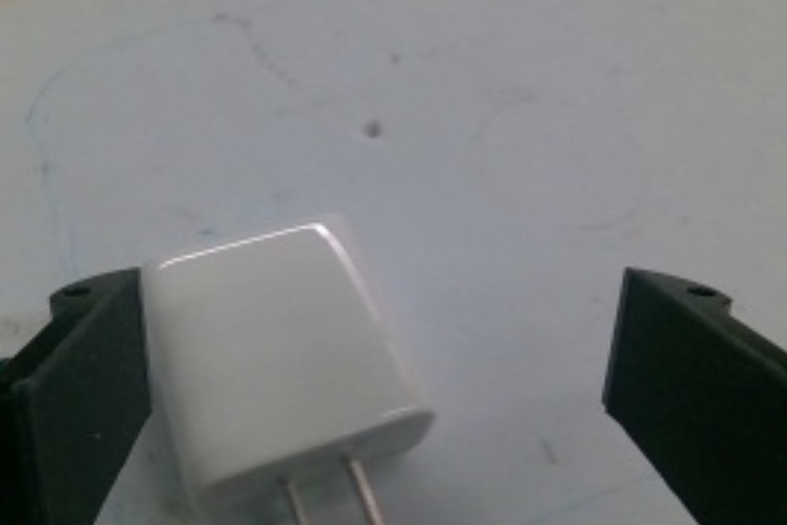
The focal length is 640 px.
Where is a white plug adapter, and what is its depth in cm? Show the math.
Position in the image: (286, 385)
Endpoints: (172, 429), (404, 355)
Span in pixels = √((404 − 172)² + (429 − 355)²) = 244 px
Actual span ≈ 4.5 cm
Depth = focal length × actual span / span in pixels = 640 × 4.5 / 244 = 11.8 cm
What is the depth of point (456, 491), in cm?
13.3
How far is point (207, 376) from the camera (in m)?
0.12
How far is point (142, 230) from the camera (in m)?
0.16
